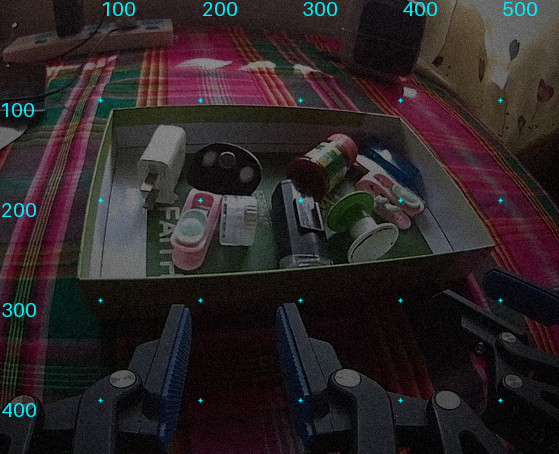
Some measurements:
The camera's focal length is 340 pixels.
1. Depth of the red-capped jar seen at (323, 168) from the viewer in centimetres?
21.2
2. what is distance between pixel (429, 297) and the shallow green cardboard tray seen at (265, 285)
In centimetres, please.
11.7
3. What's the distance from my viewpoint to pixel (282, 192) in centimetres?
20.4
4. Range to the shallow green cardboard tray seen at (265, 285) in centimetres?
15.0
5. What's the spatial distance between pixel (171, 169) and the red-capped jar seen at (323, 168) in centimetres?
9.4
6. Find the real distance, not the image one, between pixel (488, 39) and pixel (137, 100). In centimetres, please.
66.8
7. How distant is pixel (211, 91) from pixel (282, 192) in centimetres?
18.0
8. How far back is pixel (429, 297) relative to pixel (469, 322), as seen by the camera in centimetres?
7.5
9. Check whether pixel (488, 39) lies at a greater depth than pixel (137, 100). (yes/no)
yes
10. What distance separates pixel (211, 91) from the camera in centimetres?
32.1
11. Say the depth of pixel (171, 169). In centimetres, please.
18.8
